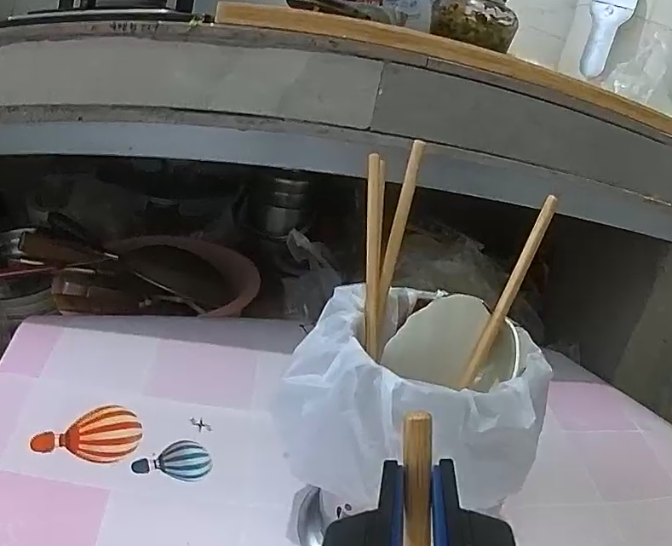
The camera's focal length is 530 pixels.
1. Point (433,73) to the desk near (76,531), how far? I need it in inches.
16.4 inches
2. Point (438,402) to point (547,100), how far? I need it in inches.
11.7 inches
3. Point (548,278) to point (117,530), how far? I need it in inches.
28.4 inches
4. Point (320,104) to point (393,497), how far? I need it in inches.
13.2 inches
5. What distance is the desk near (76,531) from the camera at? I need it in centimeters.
29.0 centimeters
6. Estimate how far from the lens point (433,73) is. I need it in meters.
0.381 meters
